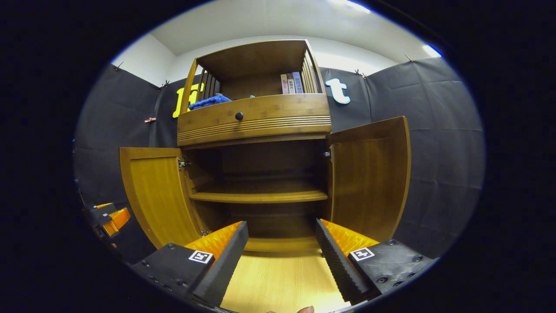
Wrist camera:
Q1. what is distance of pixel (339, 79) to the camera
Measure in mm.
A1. Maybe 941 mm.

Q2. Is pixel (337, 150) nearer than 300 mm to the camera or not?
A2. No

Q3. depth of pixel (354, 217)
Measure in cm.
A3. Estimated at 27.7 cm.

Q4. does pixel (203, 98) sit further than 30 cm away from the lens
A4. Yes

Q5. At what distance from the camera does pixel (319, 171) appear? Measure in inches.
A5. The camera is 24.2 in from pixel (319, 171).

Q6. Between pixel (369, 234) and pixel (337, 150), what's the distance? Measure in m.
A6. Looks like 0.263 m.

